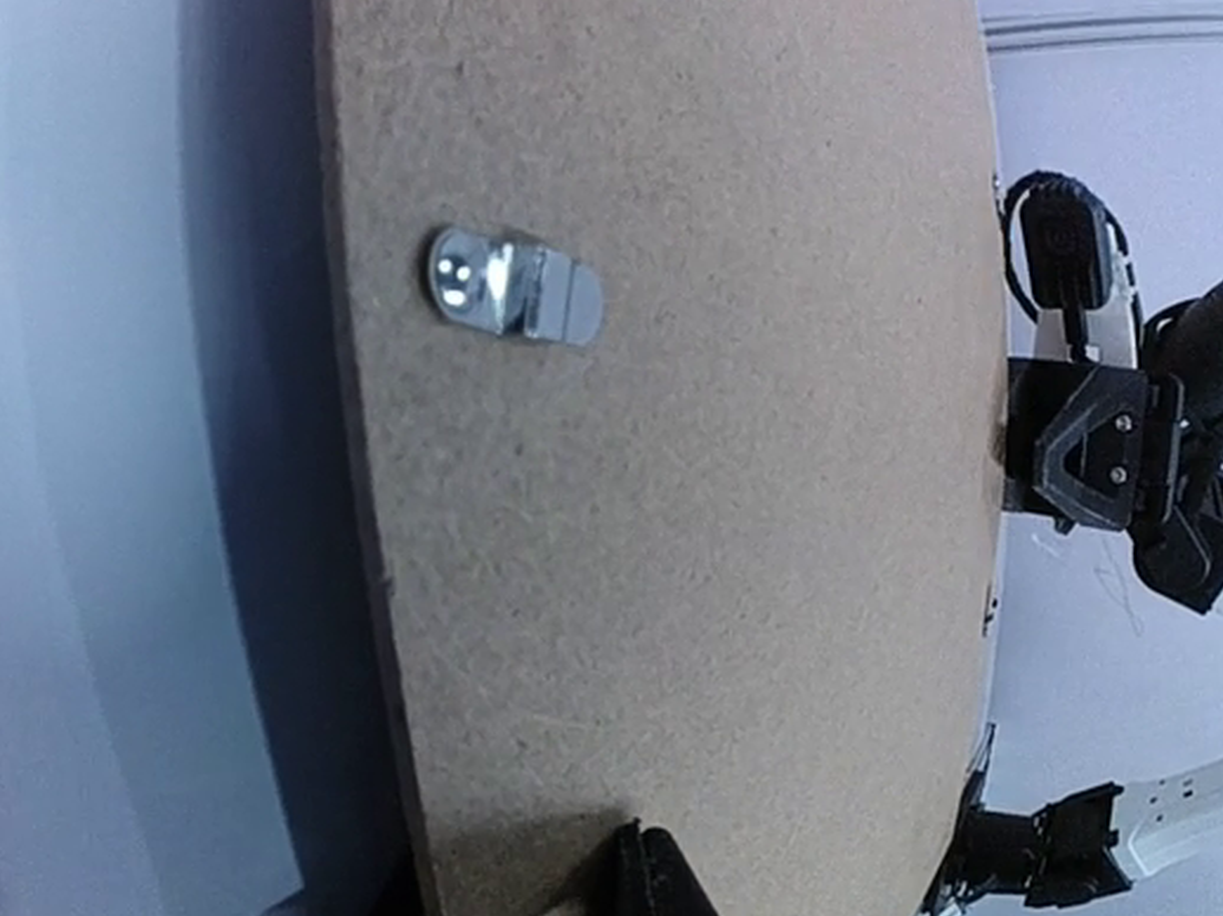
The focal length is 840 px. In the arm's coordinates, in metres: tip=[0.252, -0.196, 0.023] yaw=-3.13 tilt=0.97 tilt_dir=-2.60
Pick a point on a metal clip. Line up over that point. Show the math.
Metal clip: at (515, 289)
Where the gripper would land: (535, 864)
Offset right in the picture ≈ -0.003 m
Offset up in the picture ≈ 0.068 m
Picture right, in the arm's axes = (cos(yaw), sin(yaw)) = (cos(-3.13), sin(-3.13)) = (-1.000, -0.012)
Picture up, in the arm's axes = (-sin(yaw), cos(yaw)) = (0.012, -1.000)
Move = offset right * picture right + offset up * picture up = -0.003 * (-1.000, -0.012) + 0.068 * (0.012, -1.000) = (0.004, -0.068) m
Goal = tip + move = (0.252, -0.196) + (0.004, -0.068) = (0.256, -0.264) m
Distance to move = sqrt(0.004^2 + (-0.068)^2) = 0.068 m
Lined up before moving (within 0.02 m)? 0.068 >= 0.02, so no
